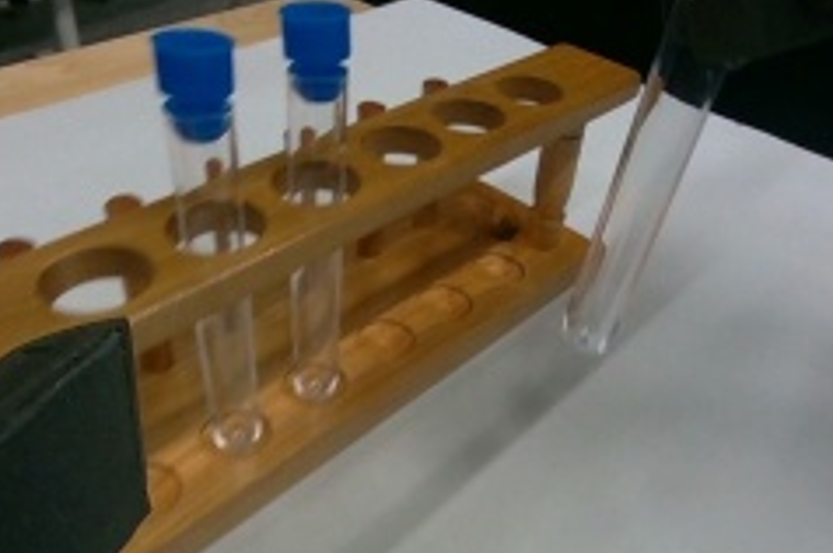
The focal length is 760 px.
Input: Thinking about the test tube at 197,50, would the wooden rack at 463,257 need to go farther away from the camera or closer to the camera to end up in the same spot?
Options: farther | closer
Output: closer
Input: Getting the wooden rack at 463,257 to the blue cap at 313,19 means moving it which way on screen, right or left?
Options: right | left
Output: left
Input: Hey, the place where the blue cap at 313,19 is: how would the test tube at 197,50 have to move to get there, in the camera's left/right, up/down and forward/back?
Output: 2.0 cm to the right, 1.4 cm up, 1.9 cm forward
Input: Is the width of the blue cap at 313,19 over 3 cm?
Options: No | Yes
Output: No
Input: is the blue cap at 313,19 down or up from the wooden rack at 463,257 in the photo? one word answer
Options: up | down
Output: up
